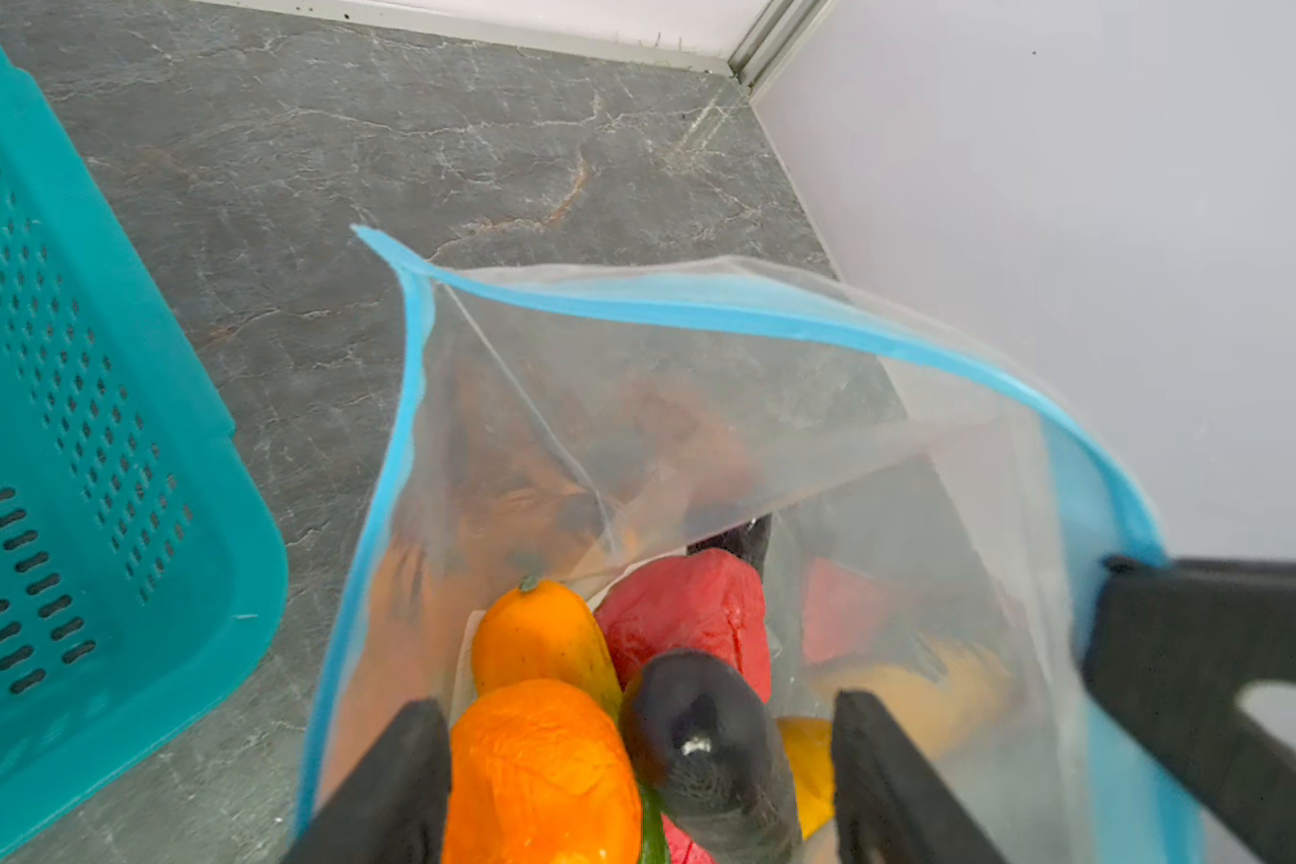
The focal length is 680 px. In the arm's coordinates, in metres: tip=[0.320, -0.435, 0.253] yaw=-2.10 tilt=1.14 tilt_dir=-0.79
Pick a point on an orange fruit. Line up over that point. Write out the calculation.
Orange fruit: pixel (544, 809)
Going straight down, the gripper lands at: (328, 822)
Gap right in the image ≈ 0.024 m
Gap up in the image ≈ -0.003 m
Image right, in the arm's axes = (cos(yaw), sin(yaw)) = (cos(-2.10), sin(-2.10)) = (-0.505, -0.863)
Image up, in the arm's axes = (-sin(yaw), cos(yaw)) = (0.863, -0.505)
Move = gap right × image right + gap up × image up = 0.024 × (-0.505, -0.863) + (-0.003) × (0.863, -0.505) = (-0.015, -0.019) m
Goal = tip + move = (0.320, -0.435) + (-0.015, -0.019) = (0.305, -0.454) m
Length of the move = √((-0.015)² + (-0.019)²) = 0.024 m
Lined up to begin with (within 0.02 m)? 0.024 ≥ 0.02, so no
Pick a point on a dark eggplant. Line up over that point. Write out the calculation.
Dark eggplant: pixel (699, 729)
Going straight down, the gripper lands at: (328, 822)
Gap right in the image ≈ 0.066 m
Gap up in the image ≈ 0.014 m
Image right, in the arm's axes = (cos(yaw), sin(yaw)) = (cos(-2.10), sin(-2.10)) = (-0.505, -0.863)
Image up, in the arm's axes = (-sin(yaw), cos(yaw)) = (0.863, -0.505)
Move = gap right × image right + gap up × image up = 0.066 × (-0.505, -0.863) + 0.014 × (0.863, -0.505) = (-0.021, -0.064) m
Goal = tip + move = (0.320, -0.435) + (-0.021, -0.064) = (0.299, -0.499) m
Length of the move = √((-0.021)² + (-0.064)²) = 0.067 m
Lined up to begin with (within 0.02 m)? 0.067 ≥ 0.02, so no
